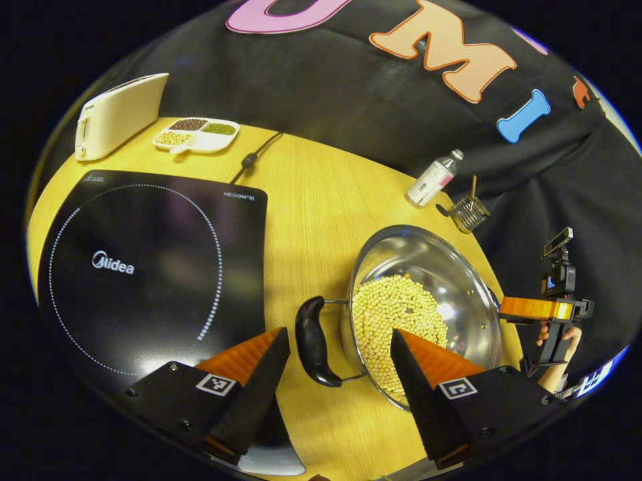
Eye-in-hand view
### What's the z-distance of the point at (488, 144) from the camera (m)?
0.450 m.

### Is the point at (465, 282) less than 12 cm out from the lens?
No.

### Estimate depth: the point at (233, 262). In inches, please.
6.4 in.

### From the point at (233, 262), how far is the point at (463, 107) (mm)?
619 mm.

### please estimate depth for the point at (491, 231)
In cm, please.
75.7 cm.

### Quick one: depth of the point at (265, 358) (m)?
0.098 m.

